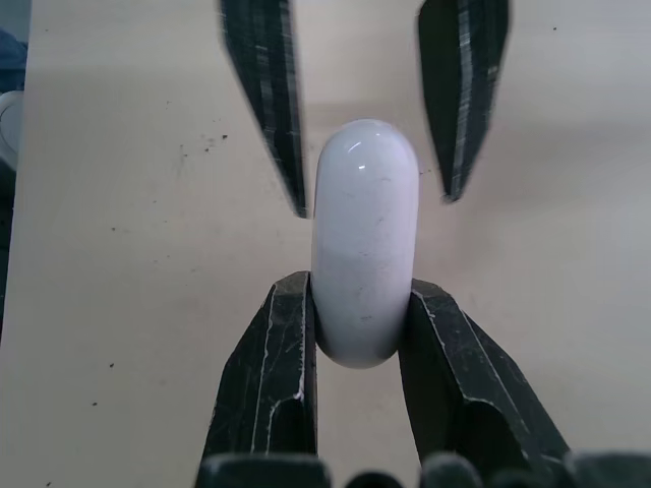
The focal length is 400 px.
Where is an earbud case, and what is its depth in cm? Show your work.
Location: (365, 219)
Endpoints: (312, 240), (414, 247)
Apparent size = √((414 − 312)² + (247 − 240)²) = 102 px
True size ≈ 2.0 cm
Depth = focal length × true size / apparent size = 400 × 2.0 / 102 = 7.8 cm
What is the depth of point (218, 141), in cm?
16.7
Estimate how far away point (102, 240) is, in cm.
15.6
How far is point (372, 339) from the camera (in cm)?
7.9
